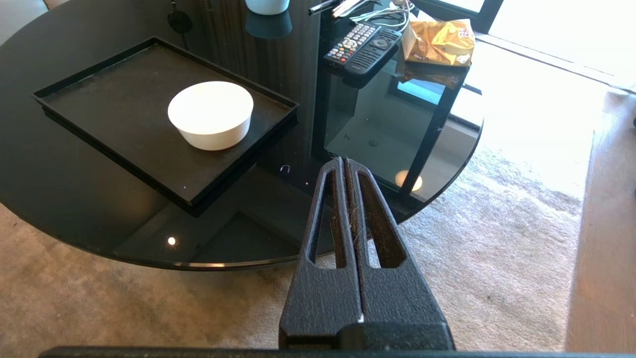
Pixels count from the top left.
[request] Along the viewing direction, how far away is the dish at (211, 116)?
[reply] 0.471m
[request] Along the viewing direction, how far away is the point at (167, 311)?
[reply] 0.735m
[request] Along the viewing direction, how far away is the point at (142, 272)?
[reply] 0.786m
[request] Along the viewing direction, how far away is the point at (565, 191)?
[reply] 1.042m
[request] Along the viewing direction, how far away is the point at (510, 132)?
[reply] 1.204m
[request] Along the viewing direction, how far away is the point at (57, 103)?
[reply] 0.511m
